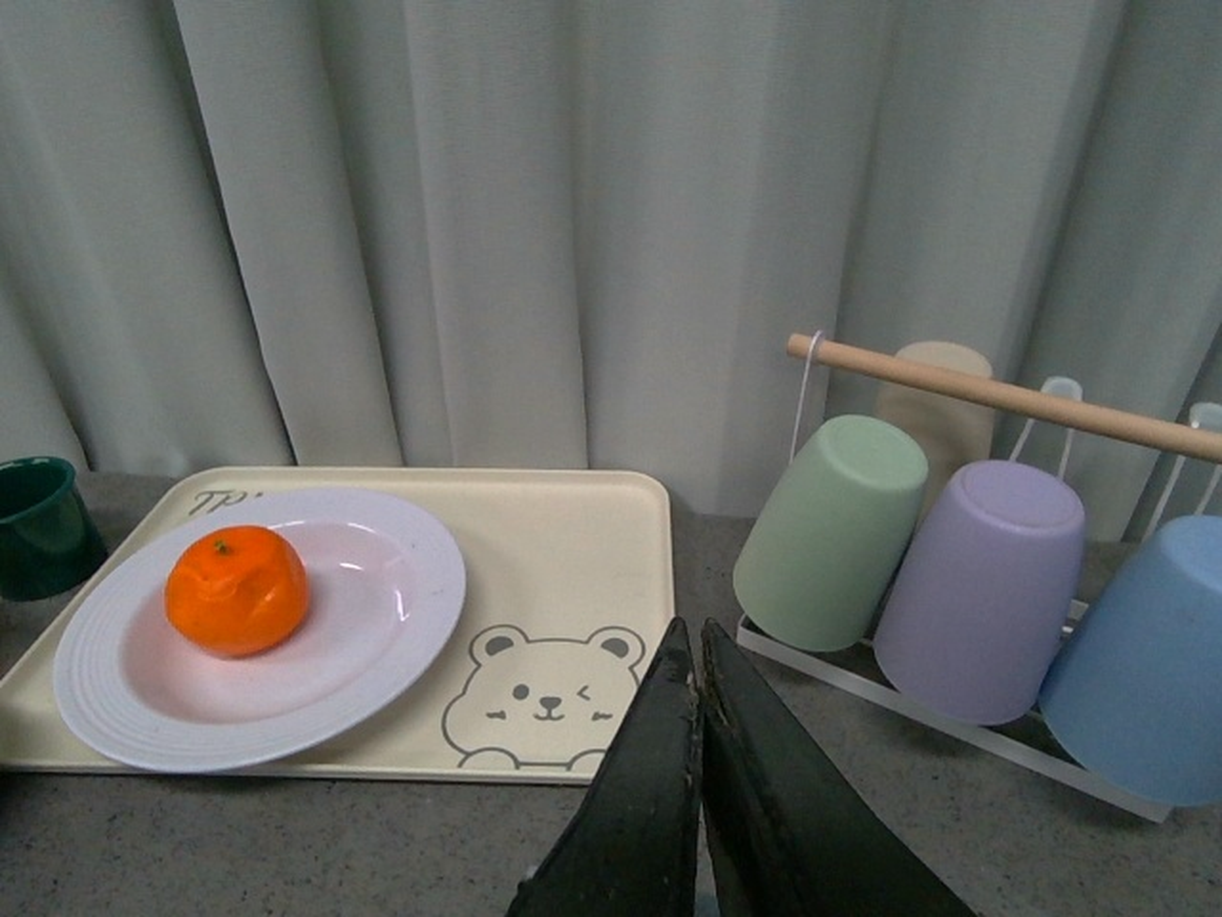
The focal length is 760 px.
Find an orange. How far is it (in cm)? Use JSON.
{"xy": [235, 587], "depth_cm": 42.0}
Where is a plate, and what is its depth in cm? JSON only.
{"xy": [146, 698], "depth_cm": 39.5}
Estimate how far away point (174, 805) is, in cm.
37.4
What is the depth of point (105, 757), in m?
0.357
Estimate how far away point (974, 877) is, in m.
0.342
